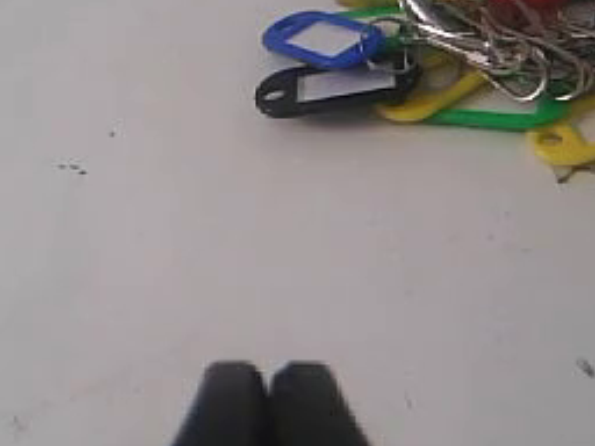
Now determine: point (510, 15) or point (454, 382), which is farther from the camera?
Point (510, 15)
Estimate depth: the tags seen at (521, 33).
32 centimetres
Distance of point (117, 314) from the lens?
28 centimetres
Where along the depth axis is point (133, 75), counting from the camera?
34 centimetres
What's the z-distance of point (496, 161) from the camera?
31 centimetres
